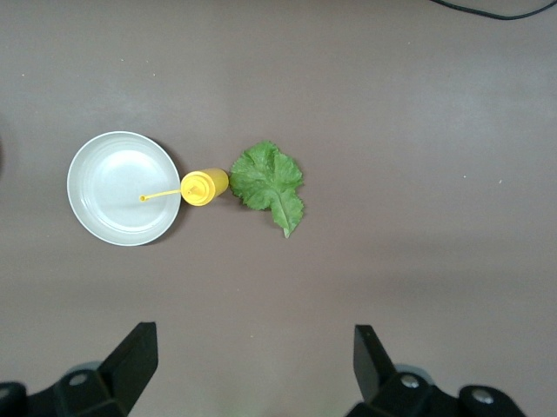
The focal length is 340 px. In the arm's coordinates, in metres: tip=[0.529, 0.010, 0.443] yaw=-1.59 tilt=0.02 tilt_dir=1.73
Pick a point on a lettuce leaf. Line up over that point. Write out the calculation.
Lettuce leaf: at (271, 181)
Spot straight below the gripper: (276, 215)
Error right in the picture ≈ -0.008 m
Error up in the picture ≈ 0.059 m
Picture right, in the arm's axes = (cos(yaw), sin(yaw)) = (cos(-1.59), sin(-1.59)) = (-0.019, -1.000)
Picture up, in the arm's axes = (-sin(yaw), cos(yaw)) = (1.000, -0.019)
Move = error right * picture right + error up * picture up = -0.008 * (-0.019, -1.000) + 0.059 * (1.000, -0.019) = (0.059, 0.007) m
New position = tip + move = (0.529, 0.010) + (0.059, 0.007) = (0.588, 0.017) m
Length of the move = sqrt(0.059^2 + 0.007^2) = 0.059 m
Lined up to begin with (within 0.02 m)? 0.059 >= 0.02, so no
